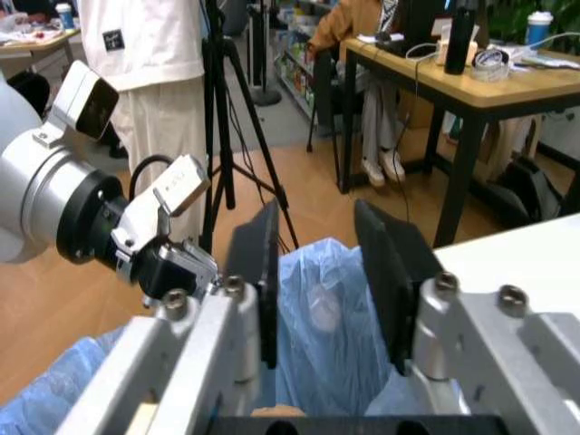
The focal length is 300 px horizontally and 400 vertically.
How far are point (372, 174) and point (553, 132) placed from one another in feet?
4.84

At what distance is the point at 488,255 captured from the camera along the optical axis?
38.2 centimetres

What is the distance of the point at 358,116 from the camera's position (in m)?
1.88

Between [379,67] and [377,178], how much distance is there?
620 millimetres

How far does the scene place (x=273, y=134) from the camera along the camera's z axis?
264.3 centimetres

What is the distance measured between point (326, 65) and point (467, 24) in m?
0.91

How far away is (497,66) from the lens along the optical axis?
1.01 m

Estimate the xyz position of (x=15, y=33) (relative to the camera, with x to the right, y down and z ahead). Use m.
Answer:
(-1.820, -0.941, 1.968)

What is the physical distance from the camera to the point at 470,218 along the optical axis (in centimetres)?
174.5

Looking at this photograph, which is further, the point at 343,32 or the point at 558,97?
the point at 343,32

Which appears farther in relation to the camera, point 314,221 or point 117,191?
point 314,221

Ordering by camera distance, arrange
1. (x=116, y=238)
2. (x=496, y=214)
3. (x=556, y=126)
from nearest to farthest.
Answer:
(x=116, y=238), (x=496, y=214), (x=556, y=126)

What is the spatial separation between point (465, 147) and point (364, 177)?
3.384 ft

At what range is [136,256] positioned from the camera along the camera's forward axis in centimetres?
29.4

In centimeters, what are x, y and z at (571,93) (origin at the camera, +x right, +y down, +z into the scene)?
(99.3, -32.7, 100.8)

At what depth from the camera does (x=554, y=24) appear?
171.7 centimetres

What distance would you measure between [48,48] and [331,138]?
6.708ft

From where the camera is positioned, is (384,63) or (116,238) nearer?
(116,238)

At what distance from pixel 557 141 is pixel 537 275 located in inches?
98.96

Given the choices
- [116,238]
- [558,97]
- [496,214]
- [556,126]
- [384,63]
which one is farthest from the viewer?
[556,126]

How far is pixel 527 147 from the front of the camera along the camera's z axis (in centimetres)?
192.2

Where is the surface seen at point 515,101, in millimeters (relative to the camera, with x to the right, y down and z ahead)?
(750, -290, 946)

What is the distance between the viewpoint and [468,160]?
3.297 ft
